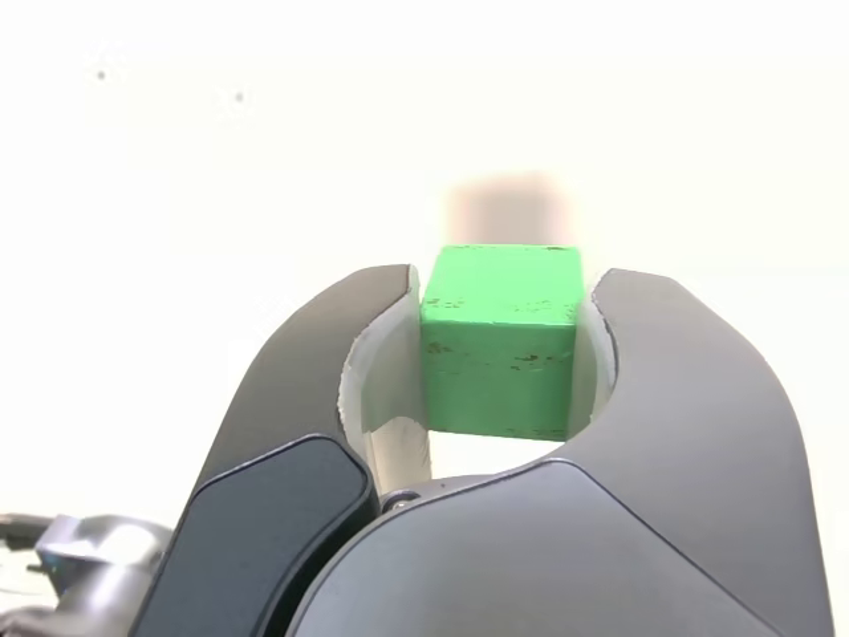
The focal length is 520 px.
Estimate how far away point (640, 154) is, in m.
0.22
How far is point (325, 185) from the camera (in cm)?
23.4
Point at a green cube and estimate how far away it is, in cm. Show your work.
Pixel: (500, 373)
Edges: (492, 436), (507, 244)
Apparent span = √((507 − 492)² + (436 − 244)²) = 193 px
Real span ≈ 4.6 cm
Depth = focal length × real span ÷ apparent span = 520 × 4.6 ÷ 193 = 12.4 cm
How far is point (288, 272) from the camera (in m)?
0.26
